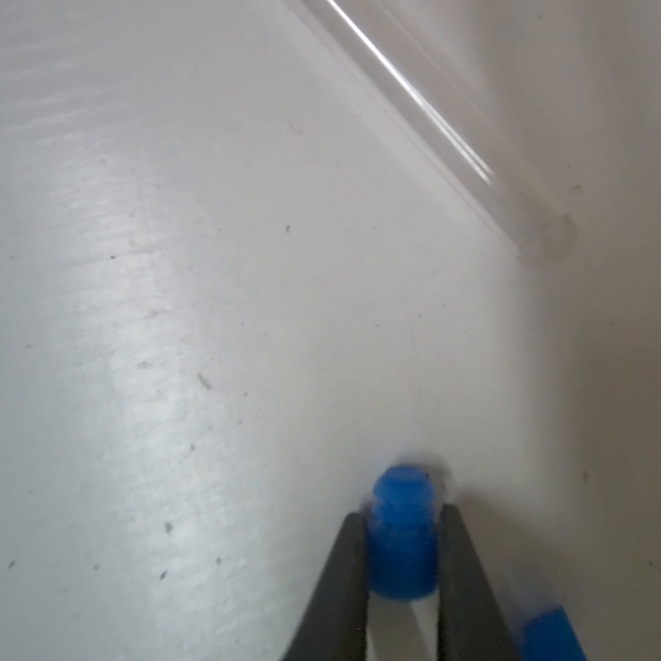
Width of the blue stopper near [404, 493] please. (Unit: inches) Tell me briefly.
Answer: The width of the blue stopper near [404, 493] is 0.6 inches.
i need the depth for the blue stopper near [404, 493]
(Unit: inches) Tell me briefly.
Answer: The depth of the blue stopper near [404, 493] is 3.5 inches.
